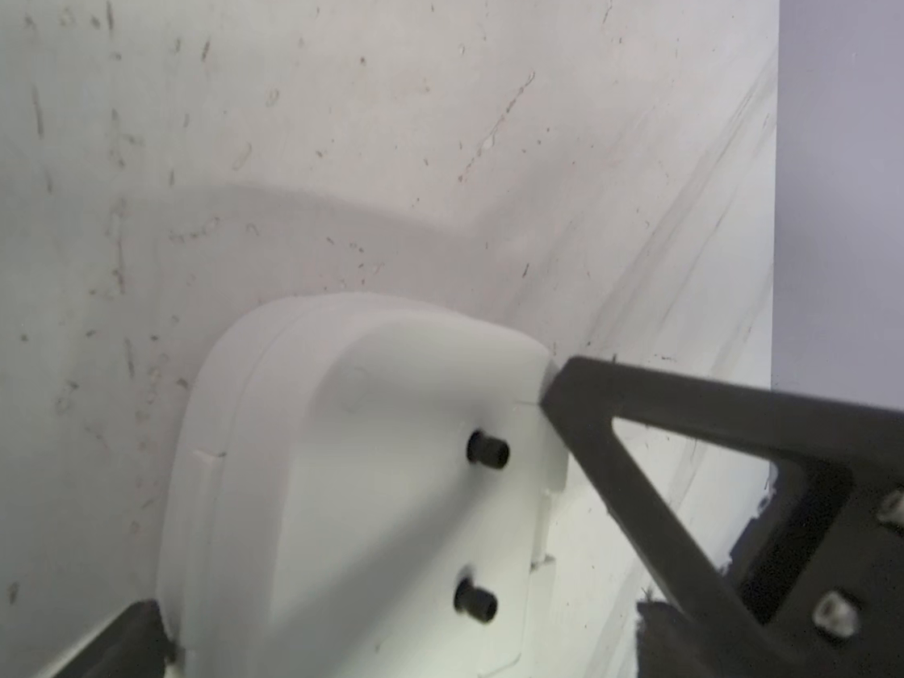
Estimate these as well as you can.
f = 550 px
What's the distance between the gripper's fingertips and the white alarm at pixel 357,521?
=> 0.8 in
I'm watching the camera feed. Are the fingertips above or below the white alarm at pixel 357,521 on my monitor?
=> below
